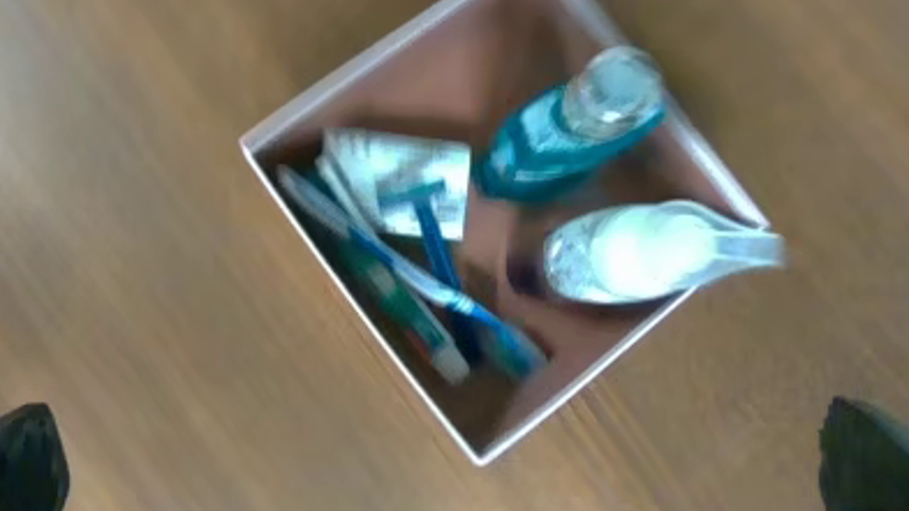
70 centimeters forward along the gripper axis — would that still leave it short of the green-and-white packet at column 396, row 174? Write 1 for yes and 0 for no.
0
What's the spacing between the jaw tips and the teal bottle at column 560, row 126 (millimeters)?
250 millimeters
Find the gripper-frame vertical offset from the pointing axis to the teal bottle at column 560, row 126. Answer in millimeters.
Down by 48 millimeters
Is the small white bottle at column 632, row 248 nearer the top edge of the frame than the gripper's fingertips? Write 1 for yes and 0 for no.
1
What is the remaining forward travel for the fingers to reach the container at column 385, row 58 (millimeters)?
303 millimeters
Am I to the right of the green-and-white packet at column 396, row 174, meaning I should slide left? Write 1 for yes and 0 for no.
1
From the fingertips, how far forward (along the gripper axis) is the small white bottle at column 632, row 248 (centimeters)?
22.3 centimeters
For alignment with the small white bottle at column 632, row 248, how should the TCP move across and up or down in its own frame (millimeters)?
Right by 92 millimeters, down by 102 millimeters
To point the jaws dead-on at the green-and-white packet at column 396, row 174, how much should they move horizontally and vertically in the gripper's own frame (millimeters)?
Left by 19 millimeters, down by 111 millimeters
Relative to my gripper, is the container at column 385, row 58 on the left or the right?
Left
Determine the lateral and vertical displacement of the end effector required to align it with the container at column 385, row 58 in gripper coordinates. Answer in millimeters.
Left by 23 millimeters, down by 37 millimeters
